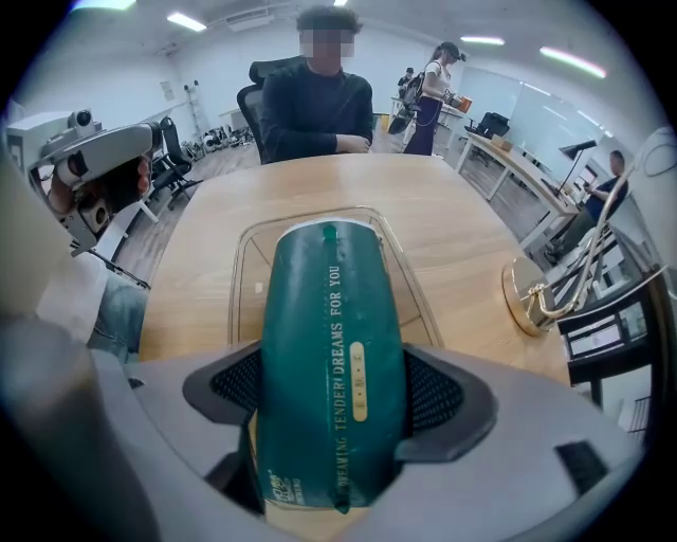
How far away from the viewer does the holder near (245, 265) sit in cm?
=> 23.5
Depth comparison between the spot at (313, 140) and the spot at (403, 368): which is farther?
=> spot at (313, 140)
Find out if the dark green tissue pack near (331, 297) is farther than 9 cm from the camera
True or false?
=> false
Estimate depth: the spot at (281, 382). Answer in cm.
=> 5.9
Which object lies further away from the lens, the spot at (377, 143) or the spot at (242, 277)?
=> spot at (377, 143)
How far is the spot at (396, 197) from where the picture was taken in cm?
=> 31.5
